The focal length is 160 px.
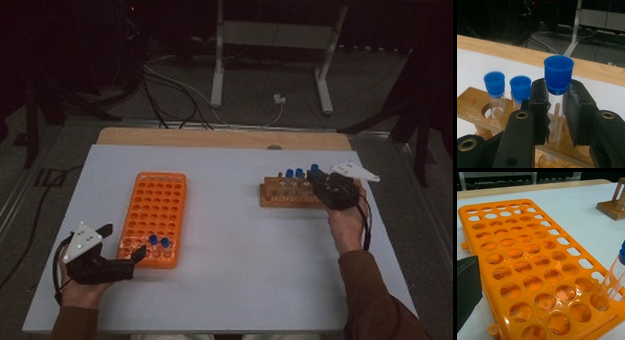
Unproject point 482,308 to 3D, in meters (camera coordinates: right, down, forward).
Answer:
(-0.065, 0.059, 0.179)

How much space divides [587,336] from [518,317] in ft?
0.182

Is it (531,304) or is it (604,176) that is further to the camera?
(604,176)

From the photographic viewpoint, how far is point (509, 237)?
0.656 feet

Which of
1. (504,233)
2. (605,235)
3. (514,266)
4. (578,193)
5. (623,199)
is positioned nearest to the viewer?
(514,266)

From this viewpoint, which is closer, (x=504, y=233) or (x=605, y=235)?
(x=504, y=233)

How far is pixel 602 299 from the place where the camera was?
0.468ft

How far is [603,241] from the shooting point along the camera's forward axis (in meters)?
0.302

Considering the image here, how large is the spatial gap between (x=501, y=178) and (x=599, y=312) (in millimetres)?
2291

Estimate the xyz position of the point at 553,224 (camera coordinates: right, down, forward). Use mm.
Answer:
(18, -46, 234)

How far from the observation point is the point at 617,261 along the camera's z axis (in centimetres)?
11.2

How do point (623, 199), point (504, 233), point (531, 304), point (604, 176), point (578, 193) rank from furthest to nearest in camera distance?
point (604, 176)
point (578, 193)
point (623, 199)
point (504, 233)
point (531, 304)

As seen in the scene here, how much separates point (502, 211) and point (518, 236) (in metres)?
0.070

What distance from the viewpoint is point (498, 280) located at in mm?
156

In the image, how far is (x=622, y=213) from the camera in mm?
371

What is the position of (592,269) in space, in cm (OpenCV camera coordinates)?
(5.7, 1.5, 17.4)

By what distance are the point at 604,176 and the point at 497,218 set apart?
57.39 inches

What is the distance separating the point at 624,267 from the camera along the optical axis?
110 millimetres

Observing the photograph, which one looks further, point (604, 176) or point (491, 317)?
point (604, 176)

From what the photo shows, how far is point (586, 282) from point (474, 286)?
11.4cm

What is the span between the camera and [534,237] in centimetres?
20.5

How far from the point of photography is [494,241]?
0.190 m

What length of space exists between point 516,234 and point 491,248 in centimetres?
3.9
